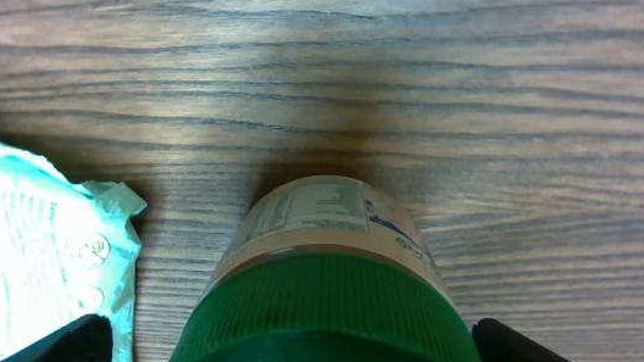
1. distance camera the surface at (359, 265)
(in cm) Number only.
8.2
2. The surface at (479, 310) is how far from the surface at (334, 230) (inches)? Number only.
3.4
